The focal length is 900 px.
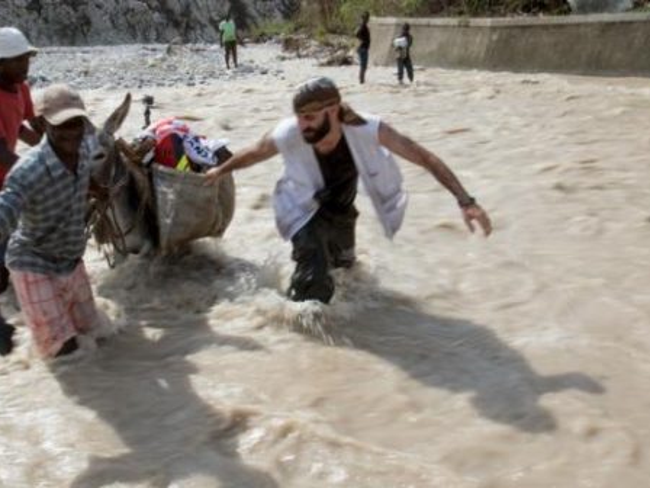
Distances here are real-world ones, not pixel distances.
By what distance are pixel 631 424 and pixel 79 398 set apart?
209cm

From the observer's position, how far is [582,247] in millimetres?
5371

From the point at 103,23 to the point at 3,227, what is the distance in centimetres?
4460

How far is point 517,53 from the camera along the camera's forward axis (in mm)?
15250

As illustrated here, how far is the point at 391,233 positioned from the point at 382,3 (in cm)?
1880

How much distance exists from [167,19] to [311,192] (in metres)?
45.3

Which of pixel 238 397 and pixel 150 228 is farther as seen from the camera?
pixel 150 228

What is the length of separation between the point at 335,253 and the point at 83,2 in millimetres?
44463

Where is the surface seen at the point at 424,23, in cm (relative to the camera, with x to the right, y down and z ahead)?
(202, -447, 1828)

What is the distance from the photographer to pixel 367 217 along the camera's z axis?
6345mm

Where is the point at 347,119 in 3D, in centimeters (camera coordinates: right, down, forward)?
(9, -52, 380)

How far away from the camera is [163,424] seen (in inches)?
132

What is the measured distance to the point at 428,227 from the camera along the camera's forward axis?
605cm

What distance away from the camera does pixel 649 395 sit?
11.1 ft

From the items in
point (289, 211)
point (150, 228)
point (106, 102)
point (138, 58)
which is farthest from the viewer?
point (138, 58)

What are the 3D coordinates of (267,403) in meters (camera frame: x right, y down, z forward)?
(-0.22, 0.62, 3.48)

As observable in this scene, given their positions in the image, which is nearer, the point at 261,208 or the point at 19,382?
the point at 19,382

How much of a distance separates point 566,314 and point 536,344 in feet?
1.41

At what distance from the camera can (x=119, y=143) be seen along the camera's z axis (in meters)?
4.45

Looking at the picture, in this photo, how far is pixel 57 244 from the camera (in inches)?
142

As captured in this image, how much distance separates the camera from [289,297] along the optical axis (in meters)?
4.28

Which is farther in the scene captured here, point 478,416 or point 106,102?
point 106,102

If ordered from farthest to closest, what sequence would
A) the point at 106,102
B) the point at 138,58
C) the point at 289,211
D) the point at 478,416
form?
1. the point at 138,58
2. the point at 106,102
3. the point at 289,211
4. the point at 478,416
